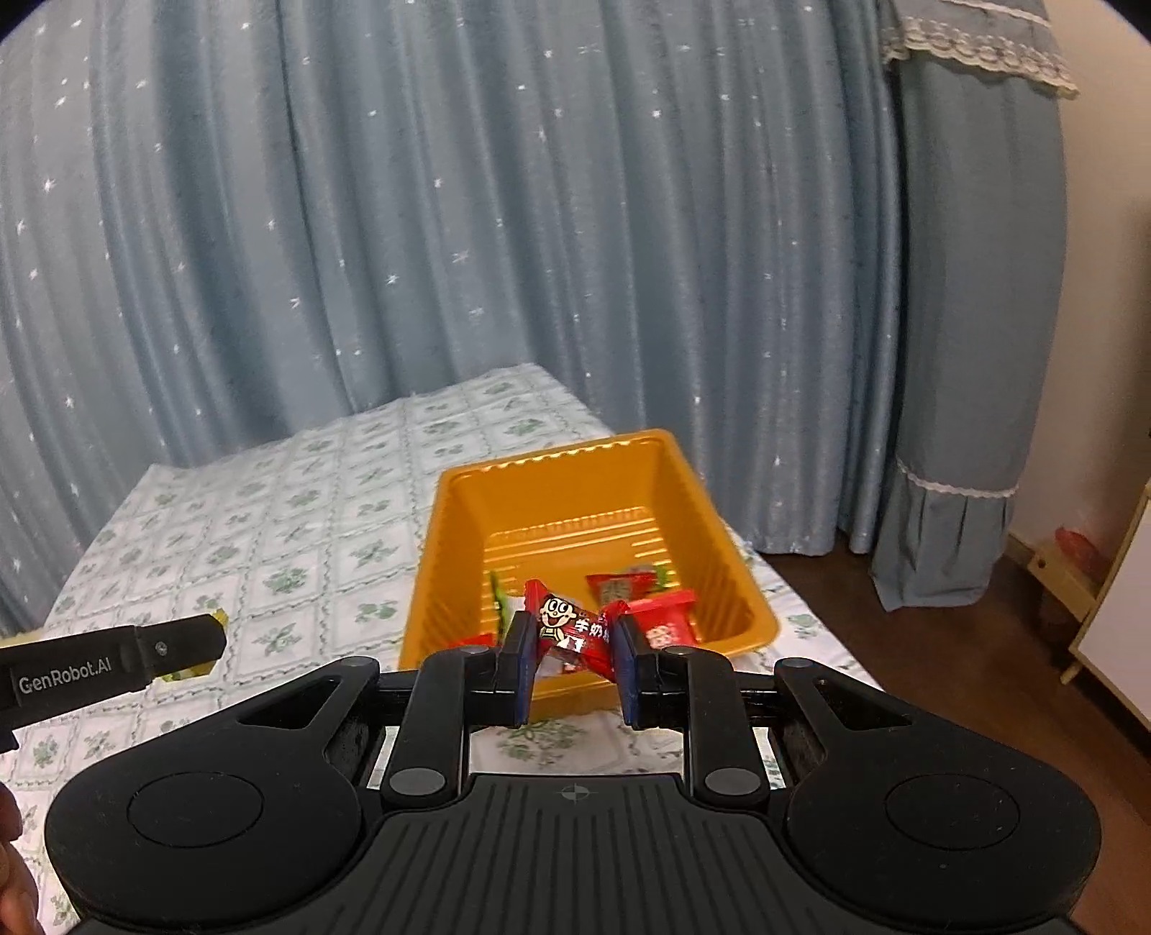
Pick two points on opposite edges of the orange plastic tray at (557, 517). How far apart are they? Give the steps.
Actual size ≈ 22.0 cm
Opposite edges: (423, 553), (732, 541)
Size in pixels = √((732 − 423)² + (553 − 541)²) = 309 px
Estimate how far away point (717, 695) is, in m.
0.079
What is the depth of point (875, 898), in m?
0.035
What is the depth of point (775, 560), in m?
1.515
